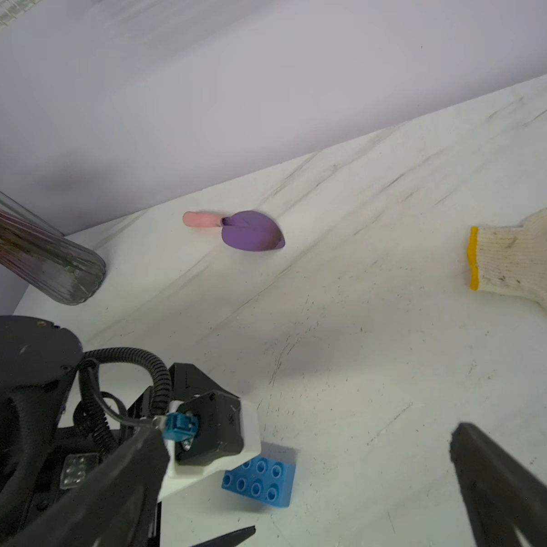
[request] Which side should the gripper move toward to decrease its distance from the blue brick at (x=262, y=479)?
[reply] left
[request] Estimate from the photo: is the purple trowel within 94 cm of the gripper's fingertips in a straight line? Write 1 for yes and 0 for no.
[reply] 1
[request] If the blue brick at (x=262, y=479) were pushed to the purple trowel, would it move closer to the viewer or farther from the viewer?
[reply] farther
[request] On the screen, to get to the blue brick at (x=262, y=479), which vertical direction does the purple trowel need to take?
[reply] down
